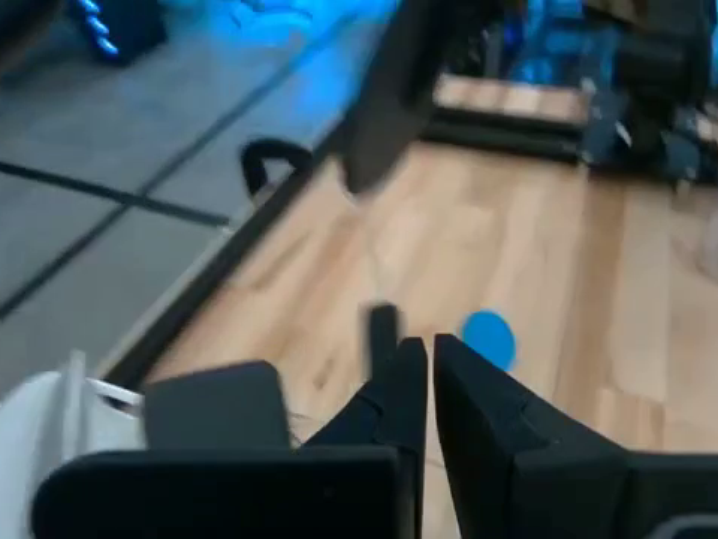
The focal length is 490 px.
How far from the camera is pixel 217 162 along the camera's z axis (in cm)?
232.3

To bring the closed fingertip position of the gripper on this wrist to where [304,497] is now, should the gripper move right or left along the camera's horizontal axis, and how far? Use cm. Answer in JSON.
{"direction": "left", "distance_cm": 2.1}

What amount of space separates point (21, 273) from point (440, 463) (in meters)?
2.091

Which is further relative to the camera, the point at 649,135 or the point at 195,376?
the point at 649,135

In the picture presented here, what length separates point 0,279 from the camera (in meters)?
1.925

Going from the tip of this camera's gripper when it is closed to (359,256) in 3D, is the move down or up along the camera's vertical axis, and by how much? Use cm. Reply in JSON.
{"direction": "up", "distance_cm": 3.3}

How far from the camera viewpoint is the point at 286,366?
16.41 inches

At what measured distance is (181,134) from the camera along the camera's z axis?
2.547m

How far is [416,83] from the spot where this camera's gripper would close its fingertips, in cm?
17.8

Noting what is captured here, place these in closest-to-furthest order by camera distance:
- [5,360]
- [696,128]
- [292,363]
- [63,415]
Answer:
1. [63,415]
2. [292,363]
3. [696,128]
4. [5,360]

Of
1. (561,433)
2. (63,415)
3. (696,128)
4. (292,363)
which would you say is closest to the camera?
(561,433)

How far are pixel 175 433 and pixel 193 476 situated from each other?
9.82 inches

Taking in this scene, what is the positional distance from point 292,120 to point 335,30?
3.865 ft

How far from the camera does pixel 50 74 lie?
3310 mm

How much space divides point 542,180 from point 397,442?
0.551 meters

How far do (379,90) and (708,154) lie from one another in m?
0.475

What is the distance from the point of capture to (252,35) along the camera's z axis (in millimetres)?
3431

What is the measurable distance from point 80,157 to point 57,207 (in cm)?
40.7

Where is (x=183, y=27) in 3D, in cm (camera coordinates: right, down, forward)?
(-130.6, -180.2, 369.0)

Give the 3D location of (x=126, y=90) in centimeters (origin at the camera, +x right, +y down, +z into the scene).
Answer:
(-140.3, -108.1, 301.0)

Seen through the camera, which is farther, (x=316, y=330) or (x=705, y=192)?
(x=705, y=192)

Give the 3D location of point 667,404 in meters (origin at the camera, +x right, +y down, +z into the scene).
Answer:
(0.232, 0.102, 0.347)

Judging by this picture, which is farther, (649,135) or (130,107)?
(130,107)

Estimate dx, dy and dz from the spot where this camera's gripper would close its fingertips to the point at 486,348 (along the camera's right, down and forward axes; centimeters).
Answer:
(9.1, 4.6, 29.2)

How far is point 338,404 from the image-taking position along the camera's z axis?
384 mm

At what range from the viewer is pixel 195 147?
244.8cm

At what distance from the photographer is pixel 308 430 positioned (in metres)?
0.372
